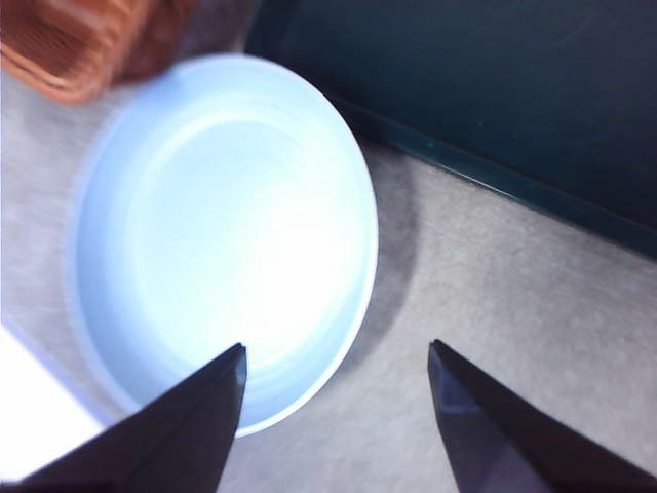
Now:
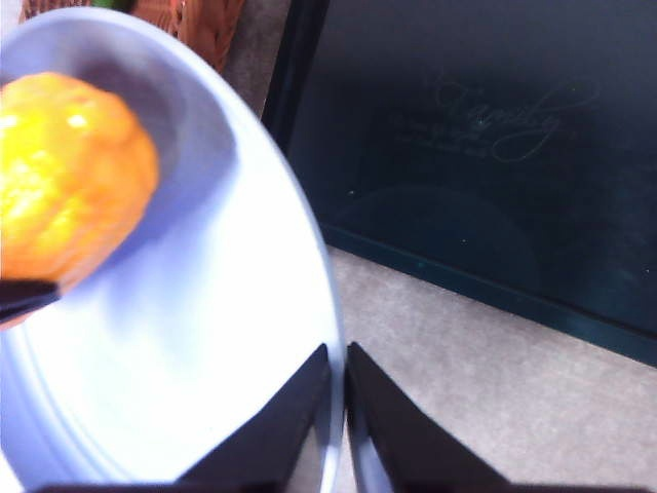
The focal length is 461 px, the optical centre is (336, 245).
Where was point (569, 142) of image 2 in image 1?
[609, 31]
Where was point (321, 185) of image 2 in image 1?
[331, 52]
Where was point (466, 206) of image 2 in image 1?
[490, 88]
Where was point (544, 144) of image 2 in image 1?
[584, 31]
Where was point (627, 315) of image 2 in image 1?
[635, 210]
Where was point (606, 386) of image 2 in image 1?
[599, 280]
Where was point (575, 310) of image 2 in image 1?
[584, 202]
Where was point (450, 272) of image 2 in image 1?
[460, 155]
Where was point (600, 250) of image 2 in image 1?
[620, 143]
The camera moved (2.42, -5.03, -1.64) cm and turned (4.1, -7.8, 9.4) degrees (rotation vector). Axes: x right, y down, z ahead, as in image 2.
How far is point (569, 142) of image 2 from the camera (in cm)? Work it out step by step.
Match in image 1: (609, 31)
Lens distortion: small
Without the rotation = (609, 31) rotated by (-4.1, 7.8, -9.4) degrees = (650, 4)
Parallax in y = 4 - 142 = -138 px
Pixels from centre = 4 - 245 = -241 px
Depth = (focal length * move down - pixels from centre * move ahead) / parallax = (461 * (-5.03) - (-241) * (-1.64)) / (-138) = (-2318.83 - 395.24) / (-138) = -2714.07 / (-138) = 19.7 cm
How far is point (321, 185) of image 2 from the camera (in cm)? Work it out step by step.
Match in image 1: (331, 52)
Lens distortion: small
Without the rotation = (331, 52) rotated by (-4.1, 7.8, -9.4) degrees = (365, 87)
Parallax in y = 87 - 185 = -98 px
Pixels from centre = 87 - 245 = -158 px
Depth = (focal length * move down - pixels from centre * move ahead) / parallax = (461 * (-5.03) - (-158) * (-1.64)) / (-98) = (-2318.83 - 259.12) / (-98) = -2577.95 / (-98) = 26.3 cm
